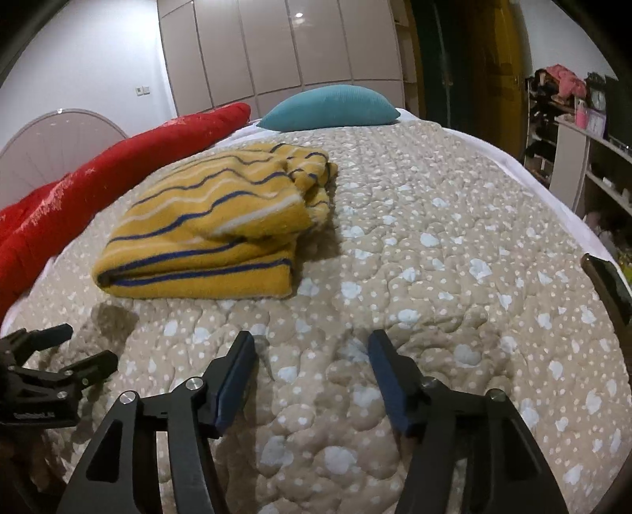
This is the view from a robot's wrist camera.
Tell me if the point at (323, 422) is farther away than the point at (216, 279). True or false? False.
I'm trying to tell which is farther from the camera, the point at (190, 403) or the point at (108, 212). point at (108, 212)
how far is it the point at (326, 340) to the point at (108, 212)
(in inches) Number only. 23.9
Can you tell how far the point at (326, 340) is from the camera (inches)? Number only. 4.8
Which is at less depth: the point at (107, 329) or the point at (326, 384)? point at (326, 384)
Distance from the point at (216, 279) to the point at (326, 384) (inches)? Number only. 3.8
